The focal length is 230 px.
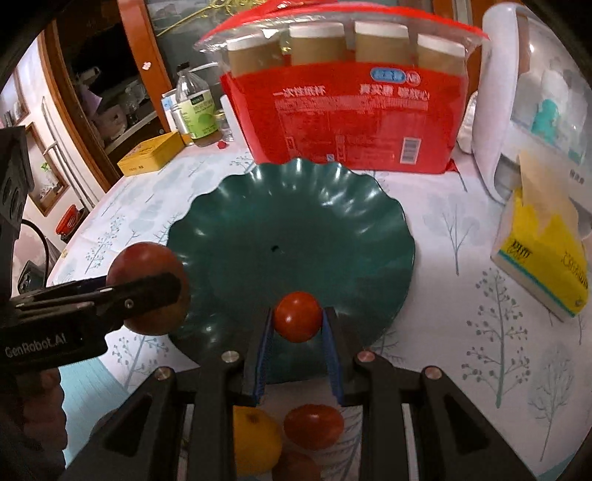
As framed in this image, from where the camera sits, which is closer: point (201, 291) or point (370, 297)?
point (370, 297)

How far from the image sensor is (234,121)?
1.104ft

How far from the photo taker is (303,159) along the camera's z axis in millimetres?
257

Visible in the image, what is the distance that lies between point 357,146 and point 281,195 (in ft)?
0.359

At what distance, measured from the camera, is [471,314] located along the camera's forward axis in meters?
0.145

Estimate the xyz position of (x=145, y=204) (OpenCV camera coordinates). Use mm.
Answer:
(-267, -88, 328)

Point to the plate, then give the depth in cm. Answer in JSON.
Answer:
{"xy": [296, 207], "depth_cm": 23.9}

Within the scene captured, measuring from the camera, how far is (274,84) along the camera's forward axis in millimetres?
184

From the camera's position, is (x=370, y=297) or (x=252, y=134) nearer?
(x=370, y=297)

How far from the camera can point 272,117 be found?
22.2cm

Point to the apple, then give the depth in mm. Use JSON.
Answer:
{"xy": [147, 261], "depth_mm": 114}

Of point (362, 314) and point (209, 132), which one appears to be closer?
point (362, 314)

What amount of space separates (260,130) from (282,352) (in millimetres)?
241

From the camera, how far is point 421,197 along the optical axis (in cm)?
23.1

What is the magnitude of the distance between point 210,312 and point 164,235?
15.3 cm

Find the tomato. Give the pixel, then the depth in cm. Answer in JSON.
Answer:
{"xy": [298, 321], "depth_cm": 10.5}

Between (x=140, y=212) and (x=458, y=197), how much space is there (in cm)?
47.9

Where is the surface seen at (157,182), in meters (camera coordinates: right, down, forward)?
(-0.274, -0.143, 0.368)

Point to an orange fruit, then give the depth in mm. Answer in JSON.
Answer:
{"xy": [255, 440], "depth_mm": 87}

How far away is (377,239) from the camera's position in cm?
18.9

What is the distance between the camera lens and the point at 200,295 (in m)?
0.192
